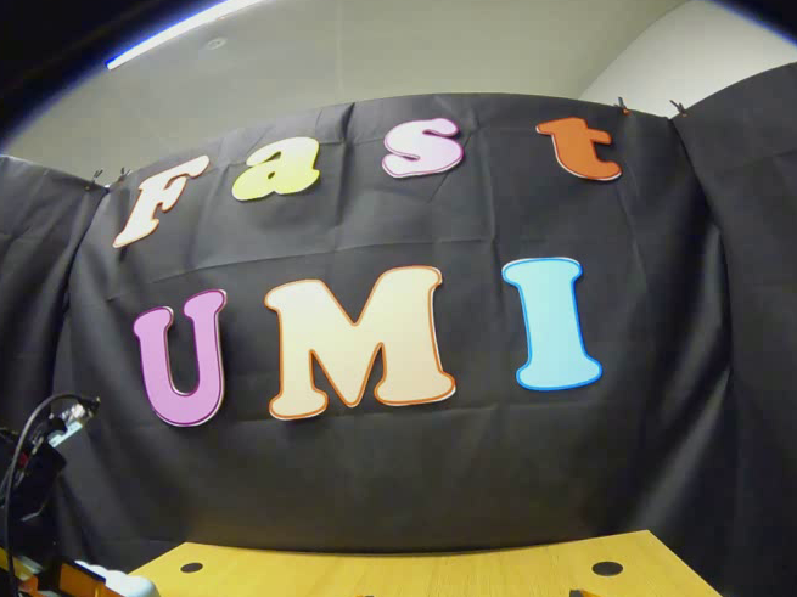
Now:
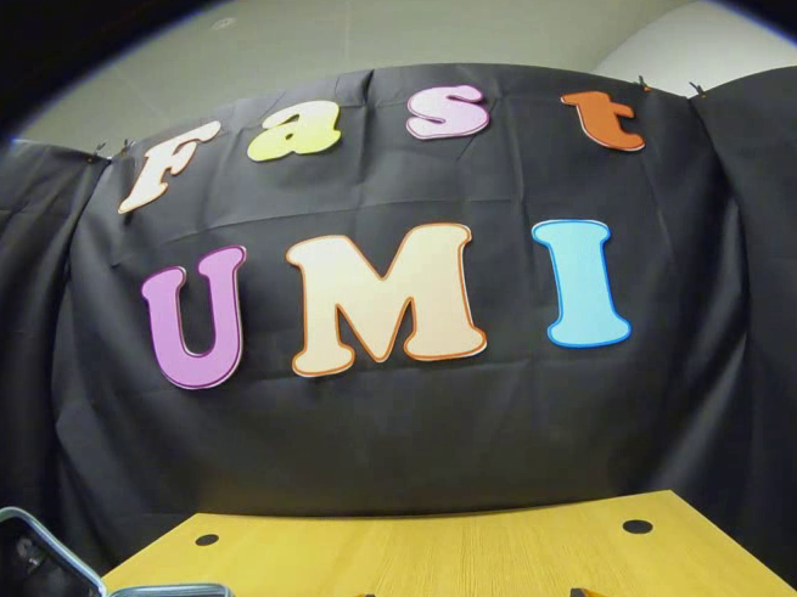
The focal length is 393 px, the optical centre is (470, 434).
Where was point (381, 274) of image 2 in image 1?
[353, 319]
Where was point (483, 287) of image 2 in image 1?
[453, 331]
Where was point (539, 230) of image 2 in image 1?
[509, 270]
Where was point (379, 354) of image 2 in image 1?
[350, 399]
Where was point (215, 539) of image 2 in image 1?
[200, 567]
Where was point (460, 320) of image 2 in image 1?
[429, 365]
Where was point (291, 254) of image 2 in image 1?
[269, 299]
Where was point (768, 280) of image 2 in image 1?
[750, 309]
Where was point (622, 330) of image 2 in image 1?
[593, 370]
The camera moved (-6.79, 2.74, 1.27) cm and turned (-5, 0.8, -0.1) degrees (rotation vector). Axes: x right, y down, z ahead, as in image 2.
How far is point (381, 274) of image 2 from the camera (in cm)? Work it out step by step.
In image 1: (353, 319)
Lens distortion: too large to triangulate
Depth by eye ≈ 68.5 cm
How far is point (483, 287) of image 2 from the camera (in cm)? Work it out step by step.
In image 1: (453, 331)
Lens distortion: too large to triangulate
Depth by eye ≈ 70.2 cm
